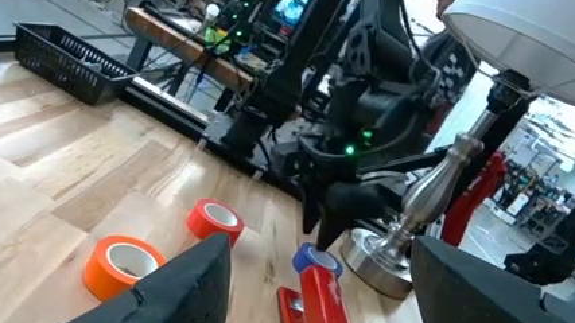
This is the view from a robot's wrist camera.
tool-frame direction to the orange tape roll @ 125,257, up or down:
down
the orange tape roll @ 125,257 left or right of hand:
left
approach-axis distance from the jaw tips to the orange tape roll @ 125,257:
0.225 m
